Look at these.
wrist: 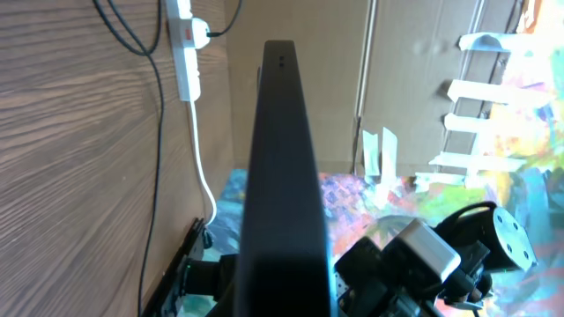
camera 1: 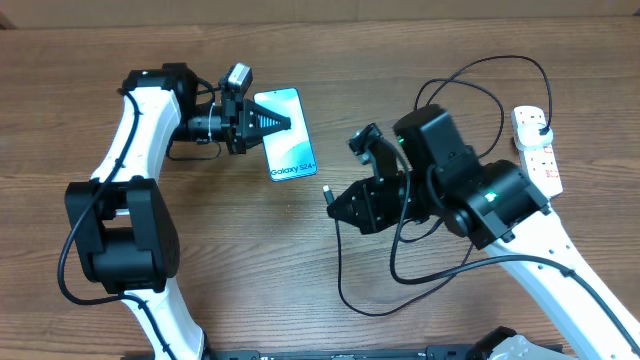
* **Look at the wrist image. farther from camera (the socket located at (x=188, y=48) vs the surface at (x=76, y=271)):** the socket located at (x=188, y=48)
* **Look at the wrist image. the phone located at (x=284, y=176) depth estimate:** 6.6 cm
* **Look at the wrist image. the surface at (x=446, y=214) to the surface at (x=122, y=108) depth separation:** 71.0 cm
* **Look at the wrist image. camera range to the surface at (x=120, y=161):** 38.5 cm
